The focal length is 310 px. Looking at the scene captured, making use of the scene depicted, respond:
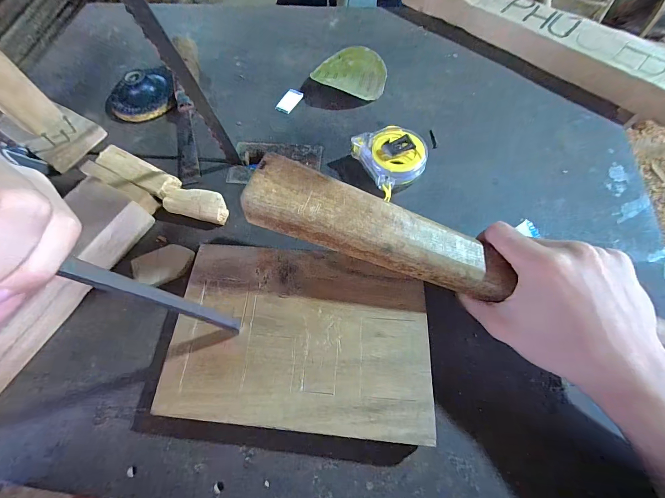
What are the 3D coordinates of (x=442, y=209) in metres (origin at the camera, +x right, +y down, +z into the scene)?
(0.116, -0.041, 0.328)

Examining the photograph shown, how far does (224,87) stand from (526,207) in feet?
1.300

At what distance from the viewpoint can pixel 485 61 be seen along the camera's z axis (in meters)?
0.425

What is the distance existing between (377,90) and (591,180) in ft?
0.868

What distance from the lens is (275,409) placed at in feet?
0.753

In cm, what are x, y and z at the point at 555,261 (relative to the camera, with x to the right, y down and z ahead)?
(14.2, 0.8, 19.8)

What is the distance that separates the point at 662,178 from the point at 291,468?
1.734 meters

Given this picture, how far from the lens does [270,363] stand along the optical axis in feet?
0.800

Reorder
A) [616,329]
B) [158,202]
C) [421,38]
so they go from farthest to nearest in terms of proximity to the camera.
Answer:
[421,38]
[158,202]
[616,329]

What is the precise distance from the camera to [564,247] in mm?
207

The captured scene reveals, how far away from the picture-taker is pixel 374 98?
0.395 m

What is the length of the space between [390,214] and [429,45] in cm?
34.7

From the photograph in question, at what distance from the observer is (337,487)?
0.229m

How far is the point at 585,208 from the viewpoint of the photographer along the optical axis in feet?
1.037

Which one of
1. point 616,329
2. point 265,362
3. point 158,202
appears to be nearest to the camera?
point 616,329

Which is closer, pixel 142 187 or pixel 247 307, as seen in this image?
pixel 247 307

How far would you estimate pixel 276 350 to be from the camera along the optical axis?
248mm

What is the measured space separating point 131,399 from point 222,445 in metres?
0.089

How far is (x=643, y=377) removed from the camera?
0.181 metres

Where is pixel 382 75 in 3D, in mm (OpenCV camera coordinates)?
(66, -229, 410)

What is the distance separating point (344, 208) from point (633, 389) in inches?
8.23

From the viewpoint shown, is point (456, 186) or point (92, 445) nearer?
point (92, 445)

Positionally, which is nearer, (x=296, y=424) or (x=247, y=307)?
(x=296, y=424)
